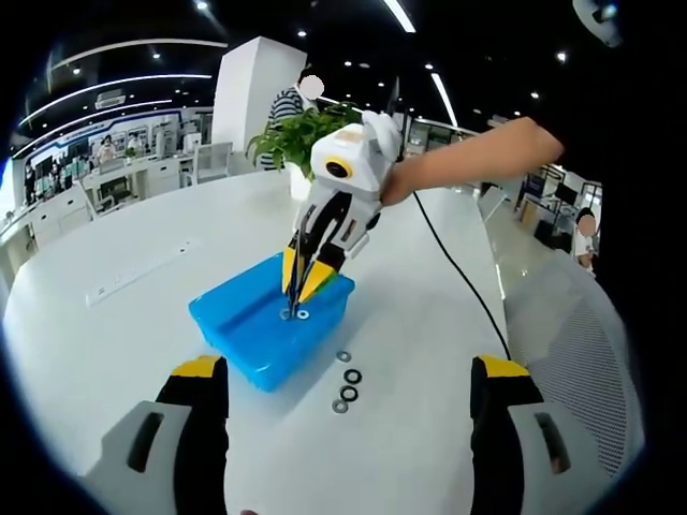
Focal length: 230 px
- Tell me how far into the scene the spot at pixel (x=360, y=386) sits, measured from the camera. Answer in millimeters. A rough figure will do. Reply in plain English.
- 208 mm, roughly.
- How far away does the spot at pixel (x=339, y=182) sit from the point where this was shot? Answer in millimeters. A rough figure will do. Reply in plain English.
- Maybe 224 mm.
- Range to the spot at pixel (x=169, y=279)? Answer in millimeters. A rough figure will do. Reply in plain English.
- About 292 mm.
- Tell me which of the spot at pixel (x=440, y=153) and the spot at pixel (x=284, y=157) sits nearer to the lens. Reply in plain English.
- The spot at pixel (x=440, y=153) is closer.
- Distance from the spot at pixel (x=339, y=182) to the spot at pixel (x=360, y=386)? Answer in millimeters. A rough figure will do. Reply in plain English.
- Around 212 mm, point to point.
- Give the depth of the spot at pixel (x=441, y=336) relative to the camera. Answer in millimeters. A rough figure will do. Reply in plain English.
- Around 283 mm.
- Estimate the camera's range to the spot at pixel (x=230, y=163). Answer in millimeters. A rough figure will do. Reply in plain English.
- 2215 mm from the camera.
